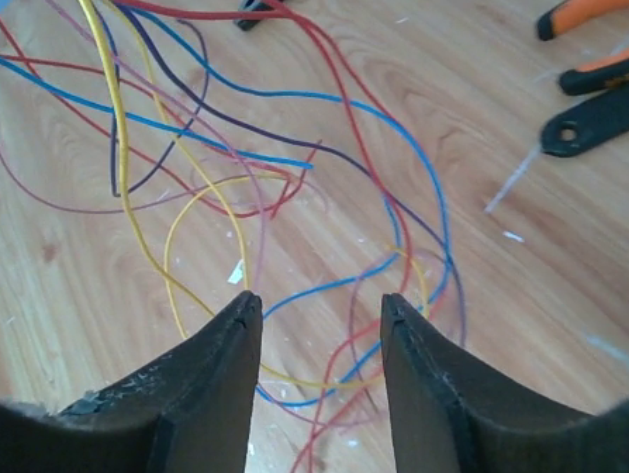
Give me the range from the camera to the spot at 318,147. Measure in inches. No need to be exact. Don't use digits.
Thirteen inches.
Could you estimate how far the spot at 519,52 is from the camera in inches? No need to be exact. Don't use digits.
Twelve inches.
Depth reading at the spot at 103,380 in inches? No need to be exact. Don't use digits.
Fourteen inches.
Of the spot at 76,190 and the spot at 486,304, which lies nearer to the camera?
The spot at 486,304.
Looking at this photo, what's the depth of the spot at 579,393 in inches? No need to be exact. Don't use digits.
Nine inches.
Along the viewing direction, how far away is the spot at 275,432 in inches? No need to be exact. Don't use digits.
Eleven inches.
I'd like to know the distance between the spot at 76,190 and the spot at 579,393. Measure in inches. No need to be exact. Don't use digits.
Fifteen inches.
